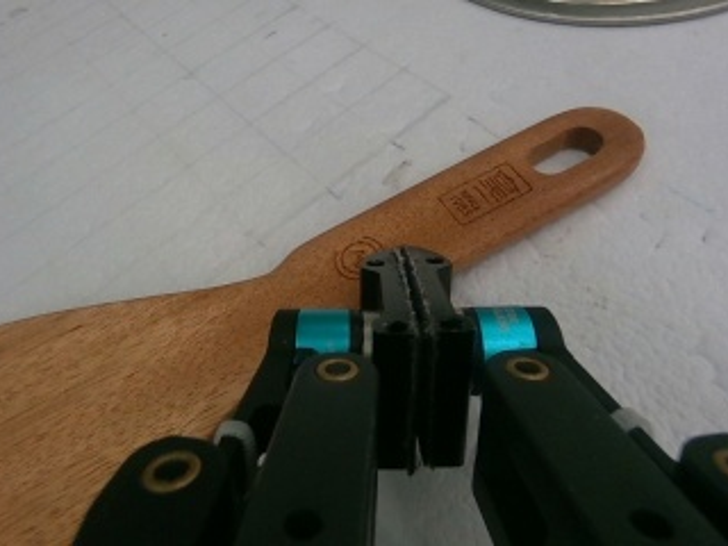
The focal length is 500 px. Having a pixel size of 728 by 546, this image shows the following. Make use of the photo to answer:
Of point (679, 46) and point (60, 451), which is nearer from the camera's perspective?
point (60, 451)

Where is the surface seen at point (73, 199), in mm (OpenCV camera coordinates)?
(-88, -22, 147)

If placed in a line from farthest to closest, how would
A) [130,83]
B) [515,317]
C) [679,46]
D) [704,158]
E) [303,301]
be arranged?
[130,83], [679,46], [704,158], [303,301], [515,317]

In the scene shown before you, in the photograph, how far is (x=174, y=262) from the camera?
0.130 meters

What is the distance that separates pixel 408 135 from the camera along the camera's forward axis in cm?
14.2

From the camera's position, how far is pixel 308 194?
13.5cm

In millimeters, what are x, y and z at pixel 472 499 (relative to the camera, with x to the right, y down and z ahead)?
(20, 42, 93)

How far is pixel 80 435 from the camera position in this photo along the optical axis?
0.091 meters

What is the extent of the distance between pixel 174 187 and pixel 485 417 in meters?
0.114

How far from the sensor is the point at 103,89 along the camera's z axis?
17.4 centimetres

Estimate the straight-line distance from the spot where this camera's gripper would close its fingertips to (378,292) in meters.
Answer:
0.024

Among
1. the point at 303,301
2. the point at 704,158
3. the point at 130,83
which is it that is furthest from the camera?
the point at 130,83

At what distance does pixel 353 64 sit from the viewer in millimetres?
162

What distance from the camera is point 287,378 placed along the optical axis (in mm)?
74

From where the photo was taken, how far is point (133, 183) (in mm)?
147

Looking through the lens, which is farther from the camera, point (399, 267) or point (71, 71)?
point (71, 71)

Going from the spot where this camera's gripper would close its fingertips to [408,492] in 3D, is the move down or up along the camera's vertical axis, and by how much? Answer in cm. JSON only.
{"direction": "down", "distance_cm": 3.6}

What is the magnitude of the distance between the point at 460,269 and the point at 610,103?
0.075 meters

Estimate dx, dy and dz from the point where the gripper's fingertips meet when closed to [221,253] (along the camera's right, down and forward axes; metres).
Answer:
(-0.043, -0.011, 0.016)

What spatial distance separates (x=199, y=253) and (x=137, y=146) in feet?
0.170

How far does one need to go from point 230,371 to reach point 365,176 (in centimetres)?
6.8

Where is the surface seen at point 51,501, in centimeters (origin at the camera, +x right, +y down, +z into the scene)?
(-5.6, 4.1, 8.6)

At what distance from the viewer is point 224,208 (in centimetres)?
13.7

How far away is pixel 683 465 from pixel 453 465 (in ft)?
0.100

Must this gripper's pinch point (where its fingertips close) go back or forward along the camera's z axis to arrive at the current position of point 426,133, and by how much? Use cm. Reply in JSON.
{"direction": "forward", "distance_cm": 2.9}

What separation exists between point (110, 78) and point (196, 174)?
6.7 centimetres

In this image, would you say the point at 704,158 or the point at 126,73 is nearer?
the point at 704,158
